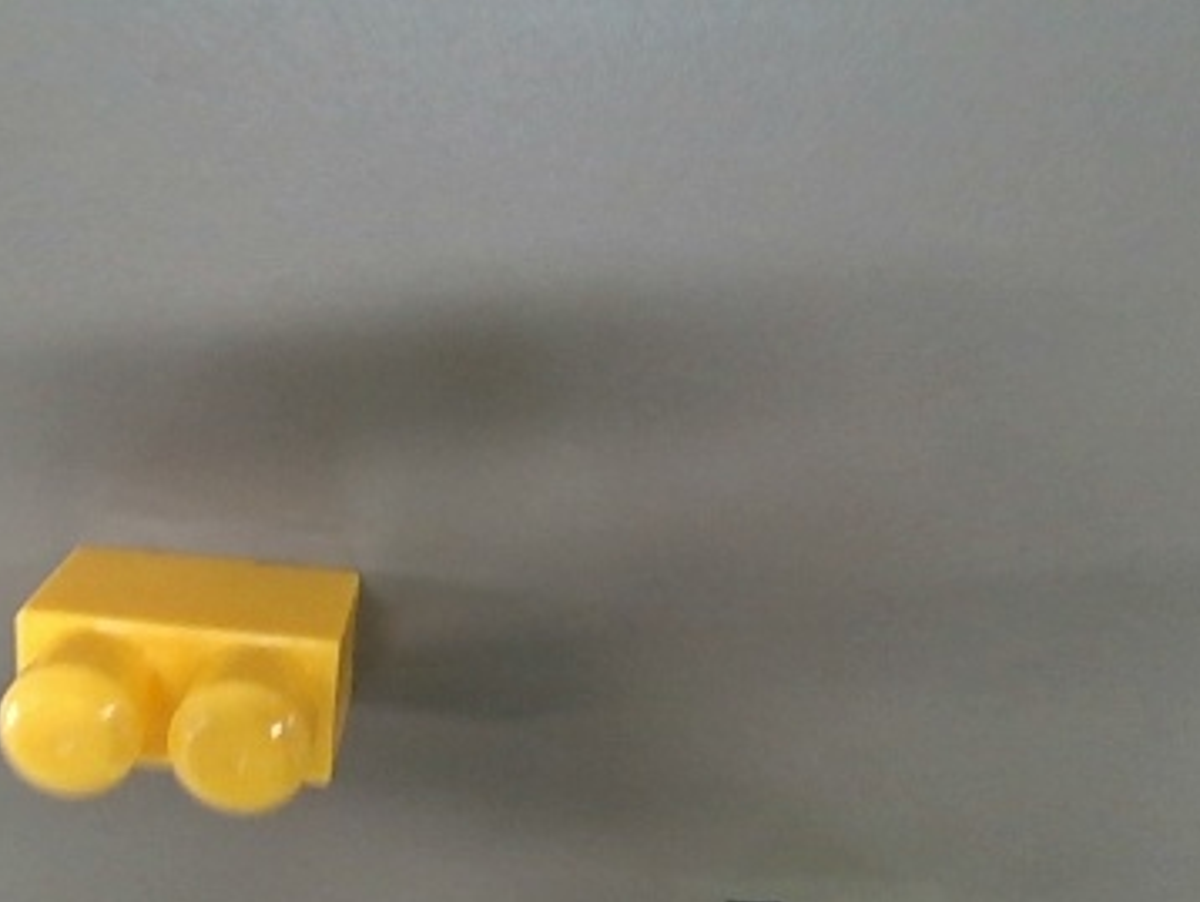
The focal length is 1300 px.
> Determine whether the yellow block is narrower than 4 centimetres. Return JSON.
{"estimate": false}
